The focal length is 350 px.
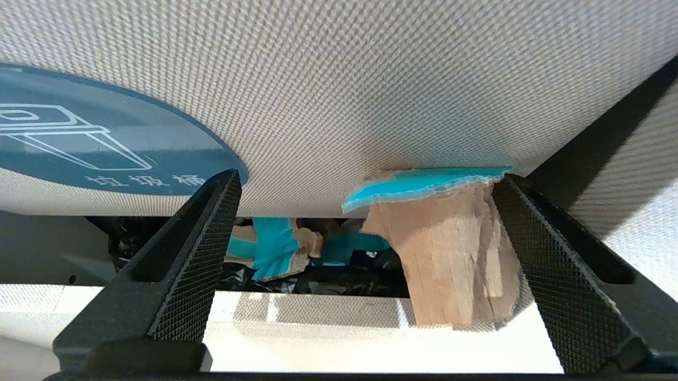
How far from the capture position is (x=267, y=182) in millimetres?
144

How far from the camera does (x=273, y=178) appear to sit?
0.140 m

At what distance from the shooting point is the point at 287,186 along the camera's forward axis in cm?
14.6

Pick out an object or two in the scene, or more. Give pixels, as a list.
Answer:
- torn tan cardboard scrap (455,254)
- blue oval sticker (105,143)
